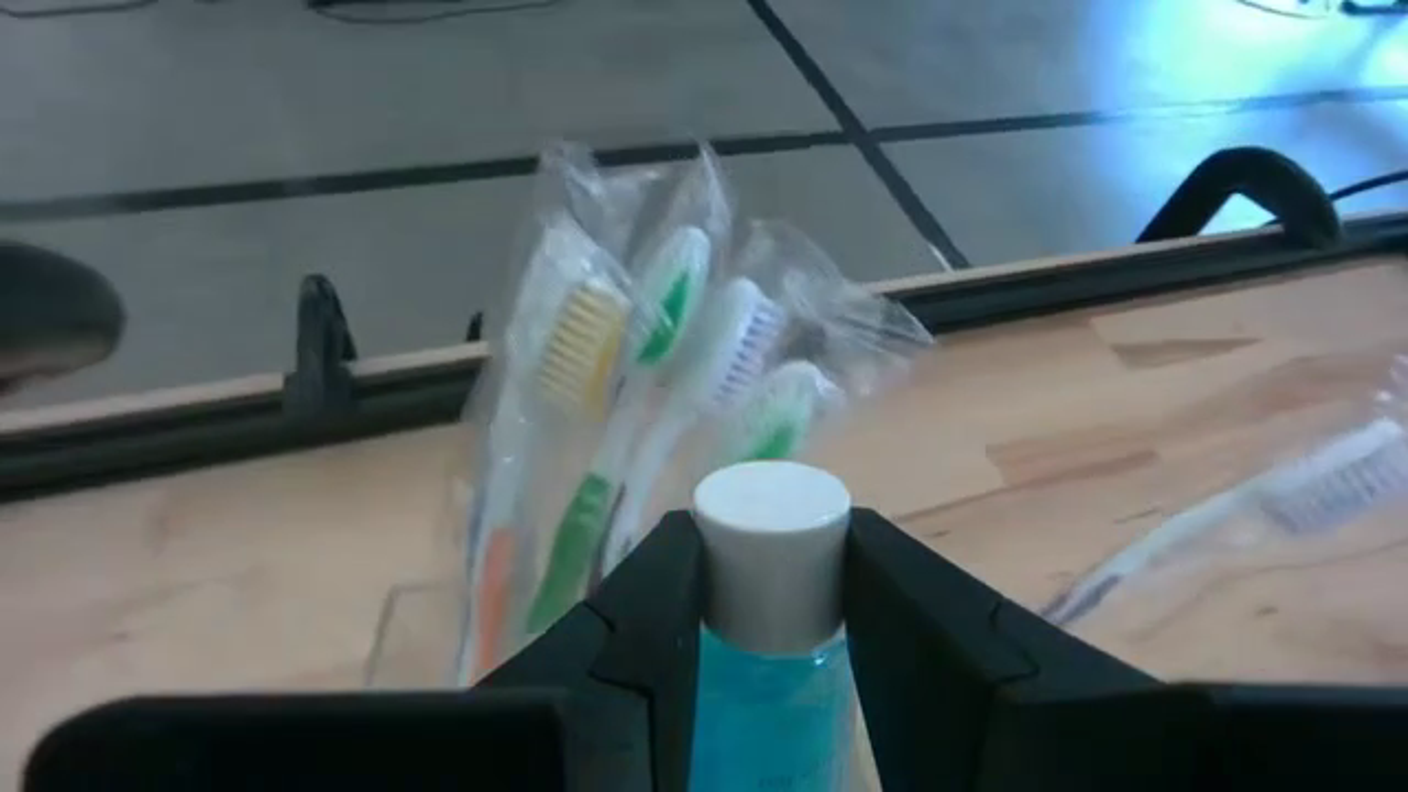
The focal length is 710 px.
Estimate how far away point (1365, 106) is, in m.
2.740
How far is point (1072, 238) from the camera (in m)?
2.003
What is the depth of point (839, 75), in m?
2.428
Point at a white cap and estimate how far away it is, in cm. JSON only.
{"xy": [771, 504], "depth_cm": 9.8}
